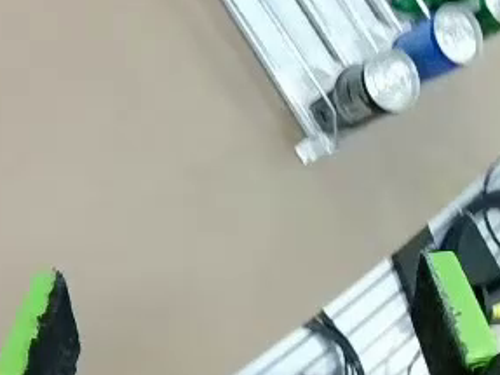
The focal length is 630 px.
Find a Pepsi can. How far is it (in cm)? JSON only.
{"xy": [446, 42], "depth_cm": 50.5}
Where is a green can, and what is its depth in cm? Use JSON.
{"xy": [497, 0], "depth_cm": 52.7}
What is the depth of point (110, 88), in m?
0.569
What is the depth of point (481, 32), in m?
0.518
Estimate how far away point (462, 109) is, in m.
0.667
